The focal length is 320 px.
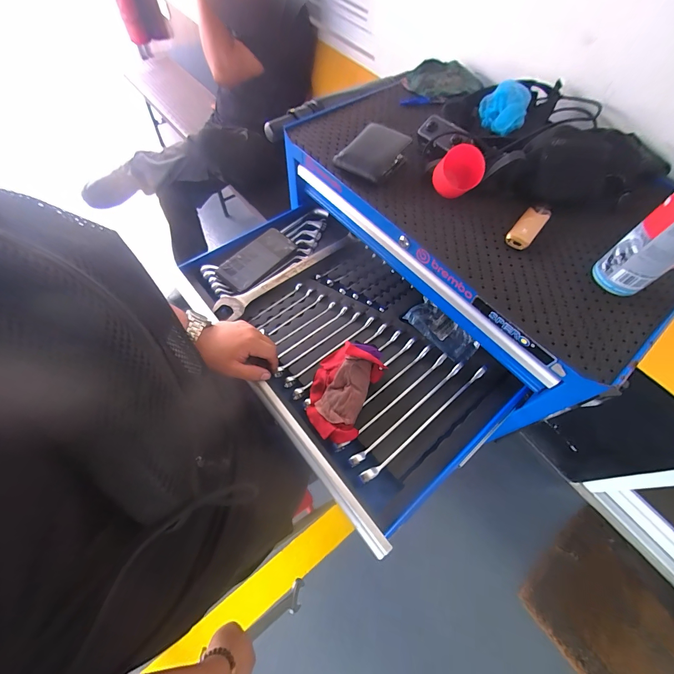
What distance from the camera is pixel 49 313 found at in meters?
0.17

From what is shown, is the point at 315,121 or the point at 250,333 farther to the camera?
the point at 315,121

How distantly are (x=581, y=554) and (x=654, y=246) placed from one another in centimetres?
117.6

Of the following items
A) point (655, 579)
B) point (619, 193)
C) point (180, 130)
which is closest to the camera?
point (619, 193)

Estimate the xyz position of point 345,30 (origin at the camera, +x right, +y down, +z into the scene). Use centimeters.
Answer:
(2.7, -102.0, 106.5)

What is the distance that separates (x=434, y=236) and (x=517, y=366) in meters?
0.23

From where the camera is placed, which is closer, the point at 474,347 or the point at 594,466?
the point at 474,347

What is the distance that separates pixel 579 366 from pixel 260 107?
1309 mm

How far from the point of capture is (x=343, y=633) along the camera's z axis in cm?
113.8

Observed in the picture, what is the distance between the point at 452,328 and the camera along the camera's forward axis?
0.59 metres

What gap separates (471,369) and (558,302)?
0.17 m

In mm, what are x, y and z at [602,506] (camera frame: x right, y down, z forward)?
(929, 592, 1120)

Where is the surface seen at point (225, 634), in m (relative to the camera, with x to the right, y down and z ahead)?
(-0.171, 0.456, 0.490)

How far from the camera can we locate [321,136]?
2.119 ft

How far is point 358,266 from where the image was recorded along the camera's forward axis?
669 mm

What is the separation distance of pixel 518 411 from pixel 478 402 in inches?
2.59

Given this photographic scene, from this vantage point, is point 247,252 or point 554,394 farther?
point 247,252

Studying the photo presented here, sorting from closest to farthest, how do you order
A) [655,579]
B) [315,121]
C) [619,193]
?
[619,193] < [315,121] < [655,579]

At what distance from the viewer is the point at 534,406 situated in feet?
1.64

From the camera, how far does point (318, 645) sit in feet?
3.65

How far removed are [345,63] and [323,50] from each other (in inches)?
6.62

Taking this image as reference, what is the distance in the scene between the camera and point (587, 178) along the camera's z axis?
505 millimetres

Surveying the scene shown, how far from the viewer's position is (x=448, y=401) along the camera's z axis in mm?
531
